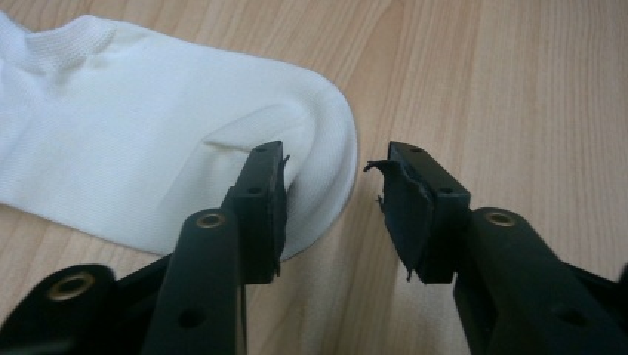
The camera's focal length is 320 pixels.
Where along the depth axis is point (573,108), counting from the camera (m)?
0.130 meters
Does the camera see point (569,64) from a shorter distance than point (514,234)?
no
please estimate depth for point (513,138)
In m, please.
0.123 meters
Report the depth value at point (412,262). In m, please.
0.081 meters
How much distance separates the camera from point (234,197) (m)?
0.073 meters
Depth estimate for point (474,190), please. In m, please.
0.114 meters
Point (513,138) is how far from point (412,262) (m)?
0.076 meters
